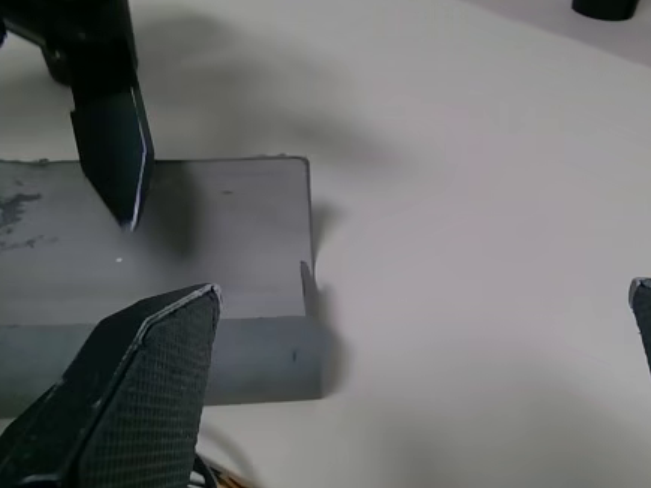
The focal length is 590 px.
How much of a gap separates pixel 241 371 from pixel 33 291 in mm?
121

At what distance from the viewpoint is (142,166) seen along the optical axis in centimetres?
22.9

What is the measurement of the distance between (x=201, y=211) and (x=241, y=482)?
12.2 cm

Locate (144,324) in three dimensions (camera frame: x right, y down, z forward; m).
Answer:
(-0.023, 0.010, 0.077)

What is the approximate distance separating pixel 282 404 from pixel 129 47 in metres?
0.14

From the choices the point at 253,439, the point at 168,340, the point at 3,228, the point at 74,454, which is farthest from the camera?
the point at 3,228

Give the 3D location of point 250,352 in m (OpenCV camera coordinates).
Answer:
(-0.025, 0.037, 0.203)

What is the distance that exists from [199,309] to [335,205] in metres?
0.23

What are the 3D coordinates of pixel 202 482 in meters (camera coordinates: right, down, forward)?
(-0.041, 0.079, 0.195)

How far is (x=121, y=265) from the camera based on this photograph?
271mm

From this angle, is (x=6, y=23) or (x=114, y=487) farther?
(x=6, y=23)

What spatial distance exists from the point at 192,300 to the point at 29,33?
16.9 cm

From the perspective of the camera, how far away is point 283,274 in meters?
0.27

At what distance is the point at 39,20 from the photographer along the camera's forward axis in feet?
0.69

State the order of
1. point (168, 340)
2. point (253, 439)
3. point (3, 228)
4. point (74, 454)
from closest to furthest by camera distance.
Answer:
point (74, 454) → point (168, 340) → point (253, 439) → point (3, 228)

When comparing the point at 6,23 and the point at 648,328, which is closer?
the point at 648,328

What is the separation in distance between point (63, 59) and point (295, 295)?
0.417 ft

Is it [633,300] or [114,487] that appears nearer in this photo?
[114,487]

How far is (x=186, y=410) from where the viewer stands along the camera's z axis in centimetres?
8.6

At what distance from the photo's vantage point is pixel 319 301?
0.26 meters

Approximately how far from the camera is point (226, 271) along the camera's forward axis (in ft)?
0.88

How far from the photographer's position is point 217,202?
0.880 ft

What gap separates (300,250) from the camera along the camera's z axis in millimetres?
275
